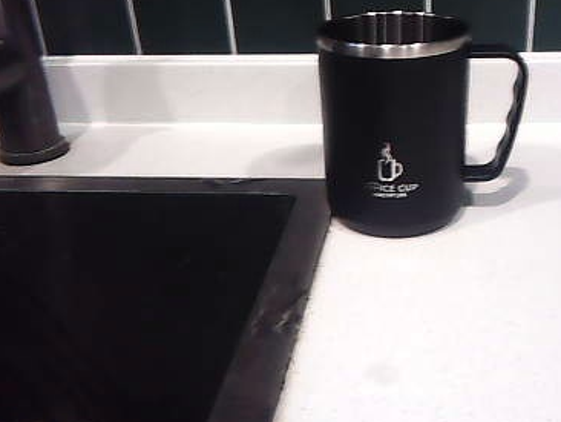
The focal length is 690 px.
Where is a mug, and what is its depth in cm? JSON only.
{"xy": [394, 65], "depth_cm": 35.6}
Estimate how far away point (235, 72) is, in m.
0.549
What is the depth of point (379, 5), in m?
0.529
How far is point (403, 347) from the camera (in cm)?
30.9
